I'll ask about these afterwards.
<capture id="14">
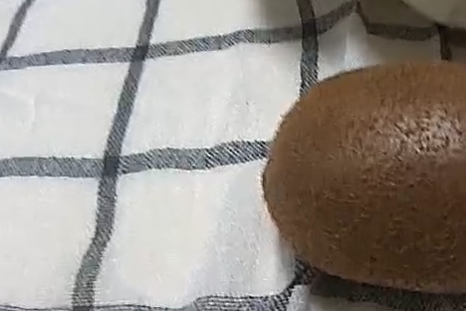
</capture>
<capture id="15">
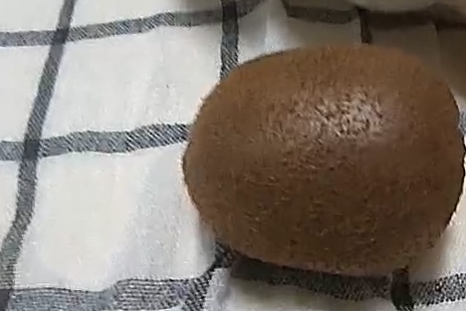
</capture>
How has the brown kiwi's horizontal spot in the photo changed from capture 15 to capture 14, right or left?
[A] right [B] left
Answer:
A
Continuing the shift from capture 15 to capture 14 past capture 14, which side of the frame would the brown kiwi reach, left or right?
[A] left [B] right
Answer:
B
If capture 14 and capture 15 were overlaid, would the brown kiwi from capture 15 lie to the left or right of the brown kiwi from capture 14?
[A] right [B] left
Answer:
B
